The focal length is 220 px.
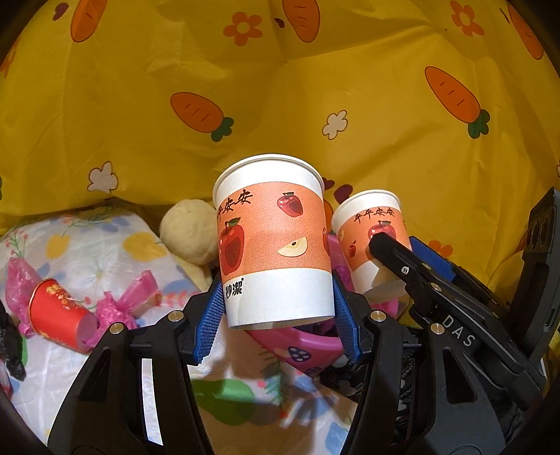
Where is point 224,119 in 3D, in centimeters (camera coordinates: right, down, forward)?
(-12.4, -24.4, 44.9)

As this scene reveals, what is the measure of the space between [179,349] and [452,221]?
0.46m

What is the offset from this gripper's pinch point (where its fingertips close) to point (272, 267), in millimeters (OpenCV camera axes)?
(-2, -17, -47)

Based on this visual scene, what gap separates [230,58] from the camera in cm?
35.3

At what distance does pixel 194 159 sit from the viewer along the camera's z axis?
1.544ft

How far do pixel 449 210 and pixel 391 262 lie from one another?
0.33 meters

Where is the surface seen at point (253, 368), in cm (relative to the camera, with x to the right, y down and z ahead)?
(-2.7, 16.8, 20.3)

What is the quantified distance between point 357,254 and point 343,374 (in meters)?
0.43

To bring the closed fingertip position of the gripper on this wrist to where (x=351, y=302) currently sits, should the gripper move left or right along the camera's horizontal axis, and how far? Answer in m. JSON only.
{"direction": "right", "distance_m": 0.033}

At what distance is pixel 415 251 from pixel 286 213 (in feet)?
0.46

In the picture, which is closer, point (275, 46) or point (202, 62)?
point (202, 62)

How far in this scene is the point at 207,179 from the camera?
0.53 meters

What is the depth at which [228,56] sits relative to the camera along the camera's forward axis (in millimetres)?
347

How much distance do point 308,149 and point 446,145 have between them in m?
0.30

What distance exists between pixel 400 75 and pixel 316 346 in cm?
46.9

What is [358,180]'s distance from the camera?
0.42m

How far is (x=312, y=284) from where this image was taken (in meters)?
0.09

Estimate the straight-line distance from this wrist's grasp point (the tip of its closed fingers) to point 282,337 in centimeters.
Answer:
11.0

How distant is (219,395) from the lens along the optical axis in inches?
6.45

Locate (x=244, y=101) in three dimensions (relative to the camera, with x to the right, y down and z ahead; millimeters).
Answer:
(-77, -289, 443)

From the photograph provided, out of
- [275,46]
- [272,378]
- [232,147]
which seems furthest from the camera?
[232,147]

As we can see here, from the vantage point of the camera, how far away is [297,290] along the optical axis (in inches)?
3.22

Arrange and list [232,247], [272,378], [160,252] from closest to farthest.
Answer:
[232,247], [272,378], [160,252]

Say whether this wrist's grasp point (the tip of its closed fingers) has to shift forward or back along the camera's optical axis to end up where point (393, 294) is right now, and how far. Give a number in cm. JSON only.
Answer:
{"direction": "forward", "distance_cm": 2.0}

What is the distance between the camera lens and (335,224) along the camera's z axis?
0.19 meters

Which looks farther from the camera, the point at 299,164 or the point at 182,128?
the point at 182,128

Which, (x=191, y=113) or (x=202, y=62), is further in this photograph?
(x=191, y=113)
